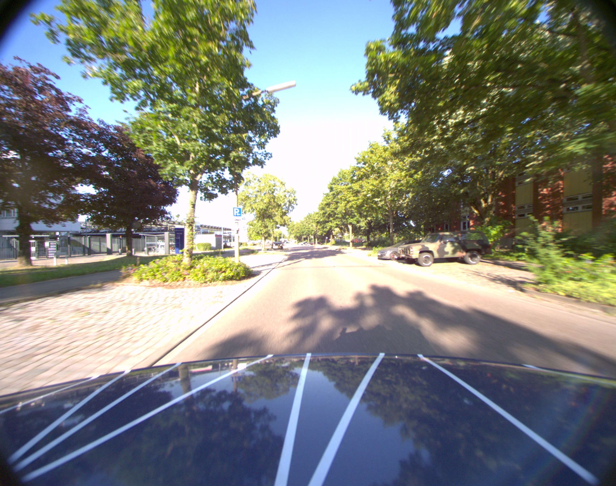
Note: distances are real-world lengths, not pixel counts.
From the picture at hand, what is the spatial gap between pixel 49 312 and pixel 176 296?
2.60m

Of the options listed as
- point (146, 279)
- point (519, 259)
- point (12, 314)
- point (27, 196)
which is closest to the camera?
point (12, 314)

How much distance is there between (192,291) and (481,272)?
12646mm

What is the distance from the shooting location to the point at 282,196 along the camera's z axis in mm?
25163

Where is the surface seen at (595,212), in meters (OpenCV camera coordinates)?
(22.31, -2.61, 16.84)

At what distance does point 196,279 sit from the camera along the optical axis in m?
7.77

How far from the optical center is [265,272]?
12039 mm

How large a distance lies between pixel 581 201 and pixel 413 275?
19.9m

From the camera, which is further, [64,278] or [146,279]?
[64,278]

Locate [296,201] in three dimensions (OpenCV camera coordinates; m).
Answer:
(-1.67, -5.72, 28.08)

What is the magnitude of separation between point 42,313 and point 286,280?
6905 mm

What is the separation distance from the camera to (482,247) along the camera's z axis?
12.2m

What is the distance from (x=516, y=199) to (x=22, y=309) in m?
36.2

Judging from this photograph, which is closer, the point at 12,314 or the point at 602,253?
the point at 12,314

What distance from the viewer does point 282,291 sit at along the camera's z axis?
7.40 metres

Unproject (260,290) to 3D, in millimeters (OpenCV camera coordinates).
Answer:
(-1754, 1609, 7795)

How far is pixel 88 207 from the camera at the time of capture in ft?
50.7

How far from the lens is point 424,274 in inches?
423

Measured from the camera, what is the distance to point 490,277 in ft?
30.1

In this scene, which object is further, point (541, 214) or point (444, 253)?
point (541, 214)

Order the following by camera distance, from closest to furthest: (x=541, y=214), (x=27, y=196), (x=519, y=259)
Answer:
(x=27, y=196), (x=519, y=259), (x=541, y=214)

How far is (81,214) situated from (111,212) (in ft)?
6.82

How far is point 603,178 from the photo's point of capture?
556 inches
